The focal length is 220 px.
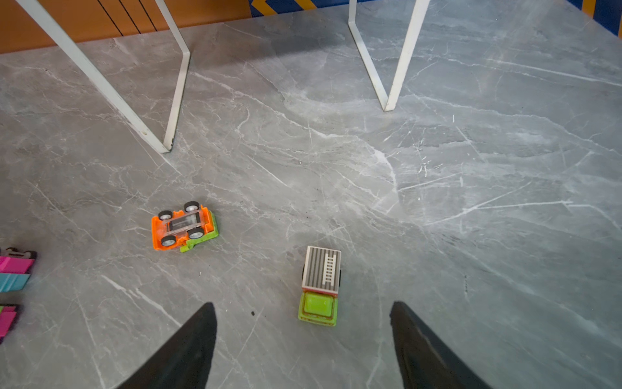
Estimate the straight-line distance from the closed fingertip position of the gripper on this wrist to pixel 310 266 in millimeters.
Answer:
68

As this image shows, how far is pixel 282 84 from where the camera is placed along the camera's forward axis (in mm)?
315

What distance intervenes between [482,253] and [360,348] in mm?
130

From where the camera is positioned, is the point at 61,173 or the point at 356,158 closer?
the point at 356,158

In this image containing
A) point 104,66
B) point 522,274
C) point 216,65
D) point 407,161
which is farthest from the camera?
point 104,66

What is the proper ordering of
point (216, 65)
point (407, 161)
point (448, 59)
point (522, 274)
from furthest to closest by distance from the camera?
point (216, 65) → point (448, 59) → point (407, 161) → point (522, 274)

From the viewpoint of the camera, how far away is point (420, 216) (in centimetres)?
20.9

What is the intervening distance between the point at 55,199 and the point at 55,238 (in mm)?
51

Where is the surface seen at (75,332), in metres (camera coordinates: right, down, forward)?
(-0.194, 0.116, 0.186)

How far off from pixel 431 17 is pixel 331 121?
0.280 m

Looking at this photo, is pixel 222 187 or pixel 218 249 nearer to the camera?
pixel 218 249

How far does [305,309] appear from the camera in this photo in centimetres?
15.7

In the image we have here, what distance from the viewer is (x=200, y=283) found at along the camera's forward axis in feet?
0.645

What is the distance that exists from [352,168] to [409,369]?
0.181 meters

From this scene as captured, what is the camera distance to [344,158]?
0.247 meters

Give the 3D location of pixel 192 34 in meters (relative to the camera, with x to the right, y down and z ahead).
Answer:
(-0.202, -0.263, 0.401)

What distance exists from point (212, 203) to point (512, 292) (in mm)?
278

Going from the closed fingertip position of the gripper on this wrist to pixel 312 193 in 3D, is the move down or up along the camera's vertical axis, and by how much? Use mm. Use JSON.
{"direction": "up", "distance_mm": 45}

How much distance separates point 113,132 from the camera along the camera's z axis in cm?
29.7

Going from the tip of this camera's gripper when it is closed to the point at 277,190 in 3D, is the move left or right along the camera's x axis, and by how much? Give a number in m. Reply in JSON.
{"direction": "left", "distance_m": 0.026}

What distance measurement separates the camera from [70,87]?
356mm

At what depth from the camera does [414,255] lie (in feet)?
0.634

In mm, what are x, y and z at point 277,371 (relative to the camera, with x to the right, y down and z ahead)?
(-19, 129, 164)

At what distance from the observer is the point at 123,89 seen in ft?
1.121

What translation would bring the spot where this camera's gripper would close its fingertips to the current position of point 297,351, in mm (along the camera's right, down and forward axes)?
(-3, 68, 74)

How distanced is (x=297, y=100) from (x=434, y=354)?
0.933 feet

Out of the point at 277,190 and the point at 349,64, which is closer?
the point at 277,190
